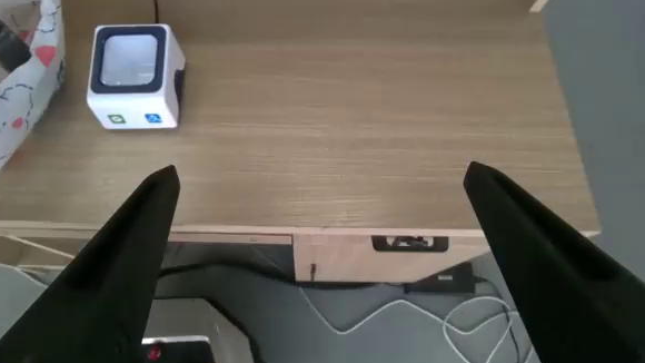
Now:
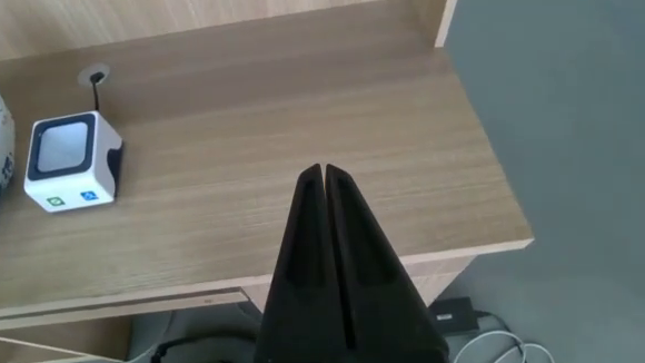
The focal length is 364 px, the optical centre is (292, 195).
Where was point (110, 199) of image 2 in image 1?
[174, 125]
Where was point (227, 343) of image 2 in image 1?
[235, 273]
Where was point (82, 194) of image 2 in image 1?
[147, 115]
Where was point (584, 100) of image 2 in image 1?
[625, 86]
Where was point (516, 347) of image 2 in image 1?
[504, 314]
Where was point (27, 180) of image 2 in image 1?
[90, 92]
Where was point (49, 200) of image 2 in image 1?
[110, 117]
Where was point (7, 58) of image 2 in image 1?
out of view
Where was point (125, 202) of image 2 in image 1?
[187, 129]
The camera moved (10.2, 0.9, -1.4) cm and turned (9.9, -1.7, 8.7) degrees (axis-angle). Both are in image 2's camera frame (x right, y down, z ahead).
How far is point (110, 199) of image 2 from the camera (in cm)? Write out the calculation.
In image 1: (174, 125)
Lens distortion: small
Without the rotation = (174, 125) rotated by (-9.9, 1.7, -8.7) degrees = (183, 206)
Shift in x = 183 - 110 = 73 px
Pixels from centre = 183 - 292 = -109 px
Depth = (focal length * move right - pixels from centre * move ahead) / shift = (364 * 10.2 - (-109) * (-1.4)) / 73 = (3712.8 - 152.6) / 73 = 3560.2 / 73 = 48.8 cm
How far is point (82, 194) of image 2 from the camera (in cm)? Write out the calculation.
In image 1: (147, 115)
Lens distortion: small
Without the rotation = (147, 115) rotated by (-9.9, 1.7, -8.7) degrees = (156, 201)
Shift in x = 156 - 82 = 74 px
Pixels from centre = 156 - 292 = -136 px
Depth = (focal length * move right - pixels from centre * move ahead) / shift = (364 * 10.2 - (-136) * (-1.4)) / 74 = (3712.8 - 190.4) / 74 = 3522.4 / 74 = 47.6 cm
